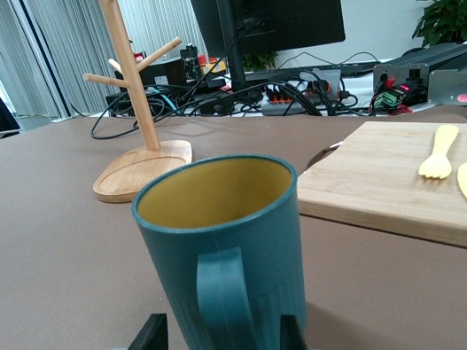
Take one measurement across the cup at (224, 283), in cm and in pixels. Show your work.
True span ≈ 7.1 cm
Endpoints: (171, 306), (301, 252)
Span in the image = sqrt((301 - 171)^2 + (306 - 252)^2) = 141 px
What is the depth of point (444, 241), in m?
0.251
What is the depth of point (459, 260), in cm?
23.3
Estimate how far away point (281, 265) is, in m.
0.157
